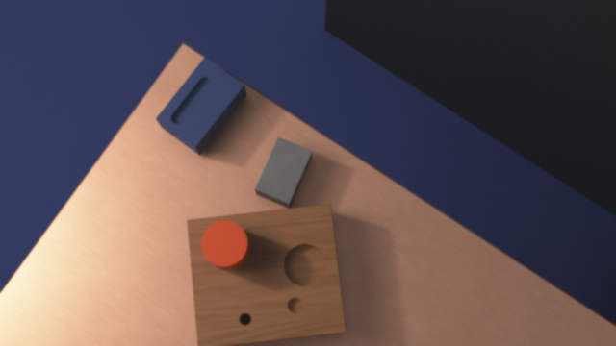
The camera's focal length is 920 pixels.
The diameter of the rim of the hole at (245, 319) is 0.013 m.
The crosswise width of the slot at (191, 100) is 0.014 m.
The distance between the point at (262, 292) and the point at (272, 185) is 0.119 m.
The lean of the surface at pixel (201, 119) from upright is 90°.
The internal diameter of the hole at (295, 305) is 0.017 m.
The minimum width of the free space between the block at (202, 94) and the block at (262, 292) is 0.080 m.
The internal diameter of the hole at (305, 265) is 0.045 m.
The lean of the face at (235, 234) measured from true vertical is 90°.
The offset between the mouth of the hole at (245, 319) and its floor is 0.019 m.
